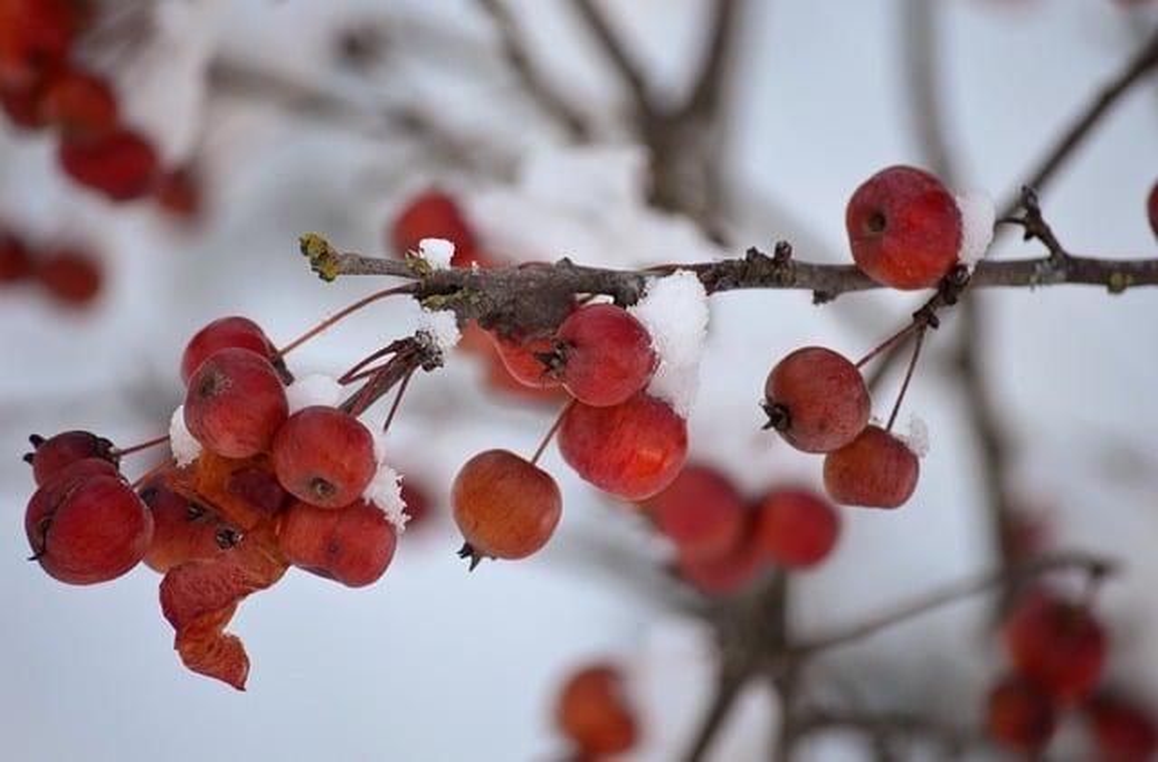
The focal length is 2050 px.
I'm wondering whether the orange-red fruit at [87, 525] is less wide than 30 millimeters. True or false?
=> true
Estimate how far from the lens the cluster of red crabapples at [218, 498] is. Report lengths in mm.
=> 244 millimeters from the camera.
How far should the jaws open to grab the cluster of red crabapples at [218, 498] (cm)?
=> 4.2 centimeters wide.
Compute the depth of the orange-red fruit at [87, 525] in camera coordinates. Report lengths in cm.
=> 23.4 centimeters.
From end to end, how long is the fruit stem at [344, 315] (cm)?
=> I'd put the fruit stem at [344, 315] at 1.8 centimeters.
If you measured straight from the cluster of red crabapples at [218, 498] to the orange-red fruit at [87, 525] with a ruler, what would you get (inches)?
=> The distance is about 0.7 inches.
